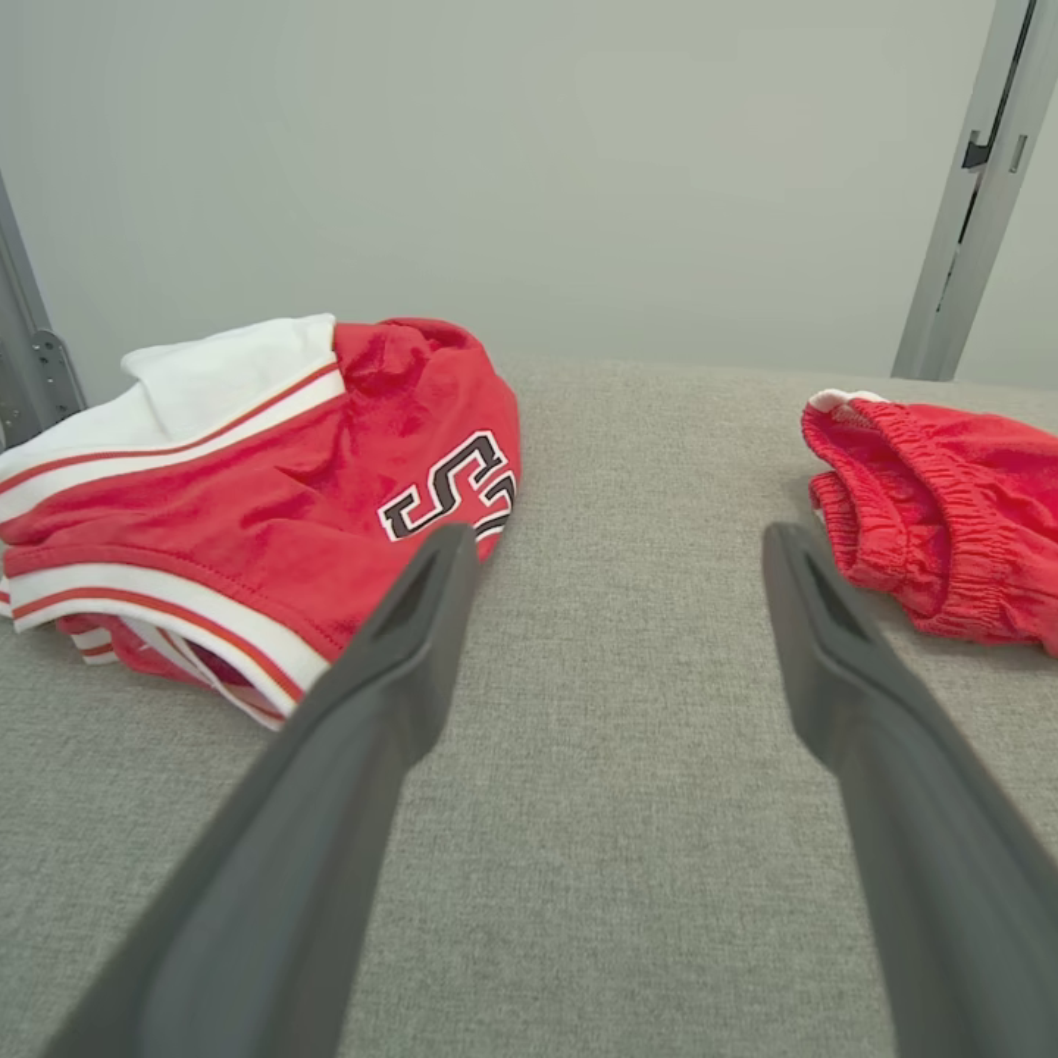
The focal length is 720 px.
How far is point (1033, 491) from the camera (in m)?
0.27
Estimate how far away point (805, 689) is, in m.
0.08
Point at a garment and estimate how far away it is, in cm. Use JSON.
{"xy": [215, 512], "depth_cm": 23.3}
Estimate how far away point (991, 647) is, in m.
0.26
